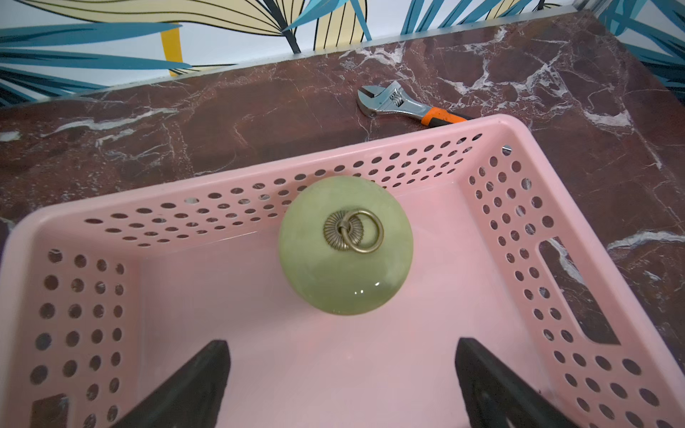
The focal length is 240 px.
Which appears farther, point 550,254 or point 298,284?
point 550,254

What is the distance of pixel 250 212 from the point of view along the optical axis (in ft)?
0.643

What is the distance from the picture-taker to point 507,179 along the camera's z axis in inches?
7.83

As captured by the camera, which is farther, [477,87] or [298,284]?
[477,87]

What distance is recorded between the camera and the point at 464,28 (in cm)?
36.9

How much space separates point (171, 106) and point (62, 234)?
7.10 inches

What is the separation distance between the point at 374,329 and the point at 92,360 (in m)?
0.192

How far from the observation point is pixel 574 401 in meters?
0.182

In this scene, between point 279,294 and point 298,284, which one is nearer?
point 298,284

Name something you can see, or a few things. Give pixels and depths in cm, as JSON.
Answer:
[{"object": "wrench", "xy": [400, 103], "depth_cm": 28.6}, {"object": "pink basket", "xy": [222, 207], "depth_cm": 17.8}, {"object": "tea canister", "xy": [334, 282], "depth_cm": 12.6}]

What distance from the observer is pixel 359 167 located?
0.184 metres

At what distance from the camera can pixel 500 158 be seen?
0.201 metres

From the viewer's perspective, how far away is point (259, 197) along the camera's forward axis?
0.597 ft

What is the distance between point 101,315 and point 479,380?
22.8 cm

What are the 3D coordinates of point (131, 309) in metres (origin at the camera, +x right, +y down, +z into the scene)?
(-0.164, 0.070, 0.187)

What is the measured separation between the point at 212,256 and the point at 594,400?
0.308 meters

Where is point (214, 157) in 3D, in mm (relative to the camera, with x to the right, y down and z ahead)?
(-134, -55, 253)

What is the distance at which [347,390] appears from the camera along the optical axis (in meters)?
0.186
